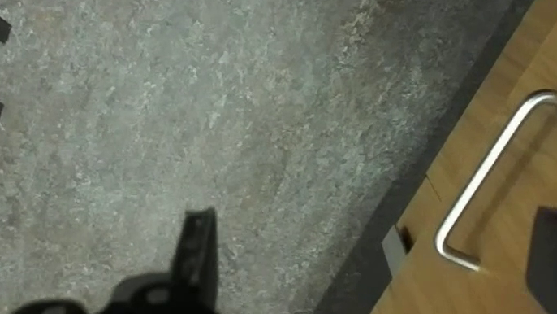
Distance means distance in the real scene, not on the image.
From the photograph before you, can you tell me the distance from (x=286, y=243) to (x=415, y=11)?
515 millimetres

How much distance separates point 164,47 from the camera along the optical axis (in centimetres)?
105.4

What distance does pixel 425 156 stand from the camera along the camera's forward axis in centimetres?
114.3

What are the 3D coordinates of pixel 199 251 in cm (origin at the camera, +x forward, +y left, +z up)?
(13.5, 1.8, -2.2)

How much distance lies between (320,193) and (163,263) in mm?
363

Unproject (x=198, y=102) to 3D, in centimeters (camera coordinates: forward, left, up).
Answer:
(109.5, 14.8, 10.1)

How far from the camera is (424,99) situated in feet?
3.603

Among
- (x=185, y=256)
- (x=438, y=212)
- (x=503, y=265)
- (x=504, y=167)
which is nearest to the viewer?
(x=185, y=256)

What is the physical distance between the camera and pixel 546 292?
15.5cm

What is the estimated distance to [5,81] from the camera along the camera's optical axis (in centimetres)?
107.6

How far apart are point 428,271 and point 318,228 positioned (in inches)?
32.26

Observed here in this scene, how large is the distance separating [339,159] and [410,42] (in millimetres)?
252

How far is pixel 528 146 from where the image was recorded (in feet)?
1.114

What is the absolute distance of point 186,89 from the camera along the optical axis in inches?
42.71

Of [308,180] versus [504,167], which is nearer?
[504,167]

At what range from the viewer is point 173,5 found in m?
1.025

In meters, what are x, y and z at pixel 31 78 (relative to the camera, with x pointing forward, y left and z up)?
(1.075, 0.453, 0.143)

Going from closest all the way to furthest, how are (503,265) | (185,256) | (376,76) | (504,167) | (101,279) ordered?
(185,256)
(503,265)
(504,167)
(376,76)
(101,279)

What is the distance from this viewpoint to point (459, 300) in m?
0.346

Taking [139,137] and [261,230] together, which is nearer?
[139,137]

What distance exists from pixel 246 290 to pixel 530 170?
0.999 m

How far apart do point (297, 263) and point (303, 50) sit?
1.473ft
